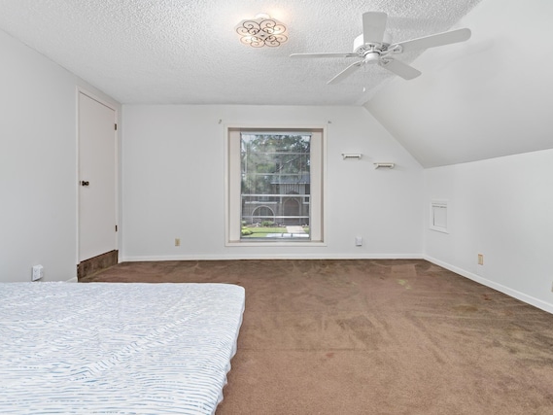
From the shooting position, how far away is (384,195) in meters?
4.33

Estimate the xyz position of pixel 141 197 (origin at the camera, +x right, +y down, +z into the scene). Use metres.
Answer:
(-2.07, -0.15, 4.21)

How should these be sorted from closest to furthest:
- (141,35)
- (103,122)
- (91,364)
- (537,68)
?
(91,364), (537,68), (141,35), (103,122)

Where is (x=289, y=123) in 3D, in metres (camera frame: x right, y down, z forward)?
(0.20, -1.31, 4.29)

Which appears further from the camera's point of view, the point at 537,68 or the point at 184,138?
the point at 184,138

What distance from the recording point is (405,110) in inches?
138

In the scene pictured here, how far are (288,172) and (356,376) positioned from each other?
11.1 ft

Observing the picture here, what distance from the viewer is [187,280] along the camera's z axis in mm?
3311

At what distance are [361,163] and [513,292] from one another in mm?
2431

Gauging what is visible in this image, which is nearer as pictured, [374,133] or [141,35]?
[141,35]

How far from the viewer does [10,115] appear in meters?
2.32

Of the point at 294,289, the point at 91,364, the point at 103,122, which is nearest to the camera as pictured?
the point at 91,364

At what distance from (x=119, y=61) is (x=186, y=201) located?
2.01m

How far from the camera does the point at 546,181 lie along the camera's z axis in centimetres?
242

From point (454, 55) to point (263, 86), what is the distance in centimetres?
204

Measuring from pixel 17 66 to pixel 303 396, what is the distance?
3420mm

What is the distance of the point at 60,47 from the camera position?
256cm

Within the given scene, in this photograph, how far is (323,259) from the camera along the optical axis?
14.0 ft

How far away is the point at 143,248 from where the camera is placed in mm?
4216

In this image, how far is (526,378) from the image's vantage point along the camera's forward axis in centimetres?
153

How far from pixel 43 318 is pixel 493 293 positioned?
12.2 ft

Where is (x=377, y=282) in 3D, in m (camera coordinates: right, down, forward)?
(1.18, 0.87, 3.21)

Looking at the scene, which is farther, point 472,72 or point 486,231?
point 486,231
